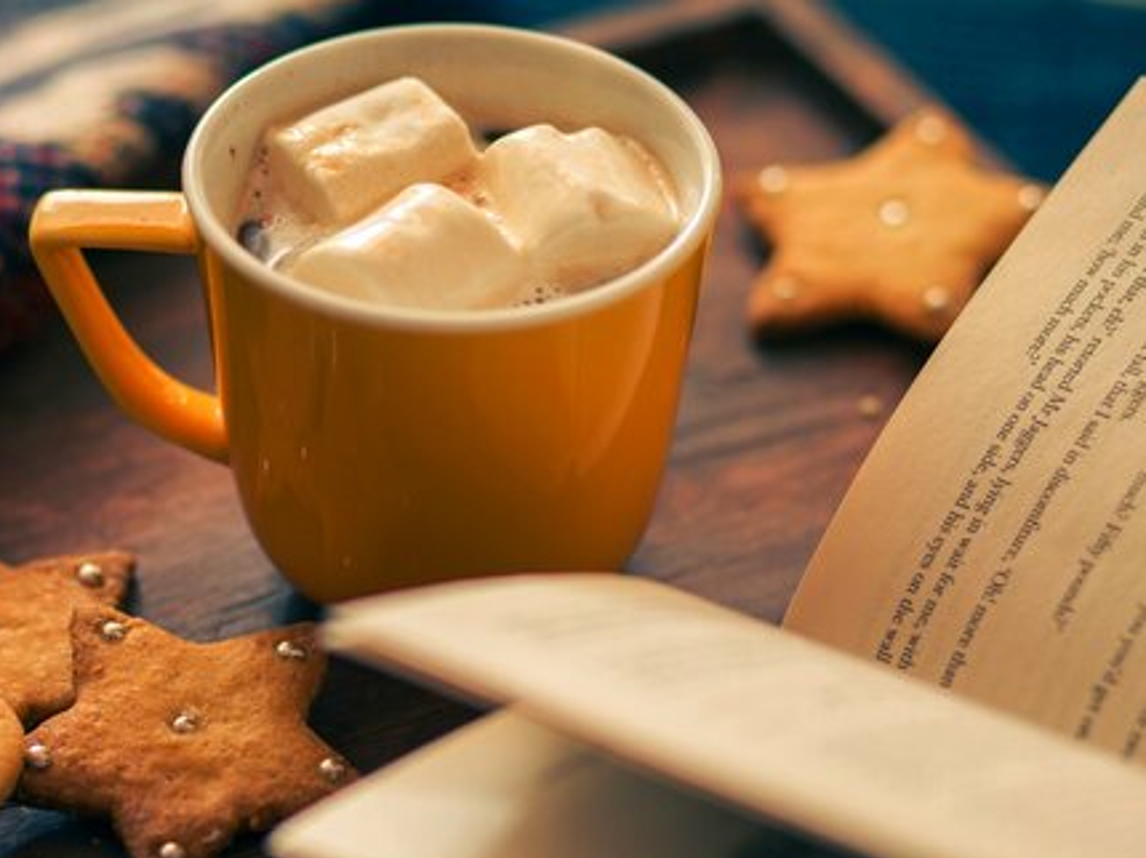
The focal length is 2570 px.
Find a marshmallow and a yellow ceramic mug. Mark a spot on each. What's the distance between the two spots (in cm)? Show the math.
Marshmallow: pixel (419, 257), depth ≈ 39.4 cm
Yellow ceramic mug: pixel (414, 382), depth ≈ 39.3 cm
Gap in the image plane ≈ 1.9 cm
Depth gap = 39.4 − 39.3 = 0.1 cm
Distance = √(gap in the image plane² + depth gap²) = √(1.9² + 0.1²) = 1.9 cm
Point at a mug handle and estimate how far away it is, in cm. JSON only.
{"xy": [99, 318], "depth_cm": 44.5}
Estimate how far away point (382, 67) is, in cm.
44.3
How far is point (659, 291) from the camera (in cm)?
39.5
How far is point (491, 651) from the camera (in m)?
0.345
